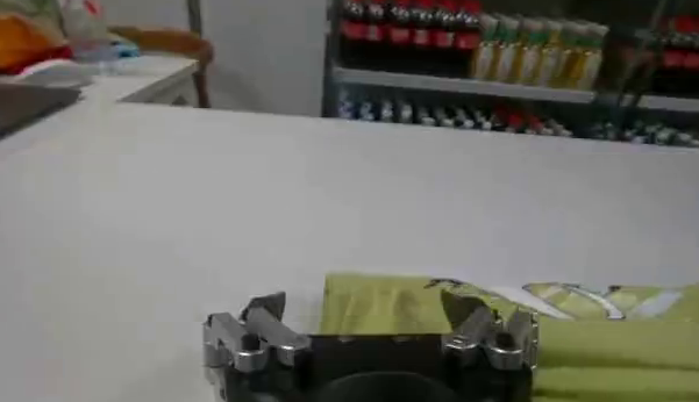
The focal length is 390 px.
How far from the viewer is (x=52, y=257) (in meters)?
0.285

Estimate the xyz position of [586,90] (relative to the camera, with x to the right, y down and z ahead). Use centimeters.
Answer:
(81.2, -38.0, 132.2)

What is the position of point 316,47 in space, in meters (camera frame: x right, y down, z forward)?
(-0.149, -0.704, 1.757)

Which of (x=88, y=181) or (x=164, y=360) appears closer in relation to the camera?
(x=164, y=360)

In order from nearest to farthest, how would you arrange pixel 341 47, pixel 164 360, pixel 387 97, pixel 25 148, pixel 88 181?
pixel 164 360 → pixel 88 181 → pixel 25 148 → pixel 341 47 → pixel 387 97

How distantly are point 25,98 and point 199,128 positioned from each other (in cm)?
27.1

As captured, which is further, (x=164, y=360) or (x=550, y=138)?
(x=550, y=138)

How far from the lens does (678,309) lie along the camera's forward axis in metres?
0.286

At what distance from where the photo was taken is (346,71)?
126.5 cm

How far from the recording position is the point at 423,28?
1.231 meters

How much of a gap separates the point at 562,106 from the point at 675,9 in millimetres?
441

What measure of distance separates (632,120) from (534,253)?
5.082 feet

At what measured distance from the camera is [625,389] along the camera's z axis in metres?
0.224

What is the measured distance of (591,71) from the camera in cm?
129.2

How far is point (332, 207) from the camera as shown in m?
0.383

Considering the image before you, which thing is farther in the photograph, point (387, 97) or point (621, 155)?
point (387, 97)

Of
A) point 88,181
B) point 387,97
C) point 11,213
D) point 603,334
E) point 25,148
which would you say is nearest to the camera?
point 603,334

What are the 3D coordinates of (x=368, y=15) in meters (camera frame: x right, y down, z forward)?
(0.059, -0.588, 1.220)

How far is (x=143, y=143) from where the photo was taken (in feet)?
1.575

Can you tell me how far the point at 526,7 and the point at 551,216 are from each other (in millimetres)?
1432

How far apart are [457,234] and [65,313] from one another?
31.1cm

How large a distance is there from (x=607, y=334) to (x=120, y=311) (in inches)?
12.56

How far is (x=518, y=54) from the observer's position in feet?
4.174
